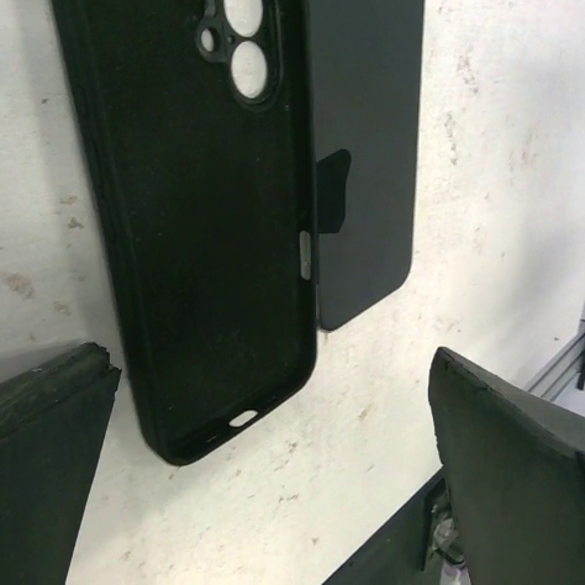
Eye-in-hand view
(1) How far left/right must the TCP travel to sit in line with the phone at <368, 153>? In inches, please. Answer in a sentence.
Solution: The side offset from the fingertips to the phone at <368, 153> works out to 1.5 inches to the right.
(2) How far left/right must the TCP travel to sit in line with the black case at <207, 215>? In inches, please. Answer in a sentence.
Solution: The side offset from the fingertips to the black case at <207, 215> works out to 0.7 inches to the left.
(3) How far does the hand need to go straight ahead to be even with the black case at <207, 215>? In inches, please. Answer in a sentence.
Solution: Along the tool axis, the black case at <207, 215> sits beyond the tool tip by 1.6 inches.
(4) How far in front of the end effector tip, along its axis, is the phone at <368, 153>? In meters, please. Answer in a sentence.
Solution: Along the gripper's pointing direction, the phone at <368, 153> lies ahead of the fingertips by 0.098 meters.
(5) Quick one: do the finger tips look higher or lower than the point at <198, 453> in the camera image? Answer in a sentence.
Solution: In the camera image, the finger tips appear higher than the point at <198, 453>.
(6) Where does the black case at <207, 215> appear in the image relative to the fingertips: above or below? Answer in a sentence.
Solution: In the image, the black case at <207, 215> is above the fingertips.
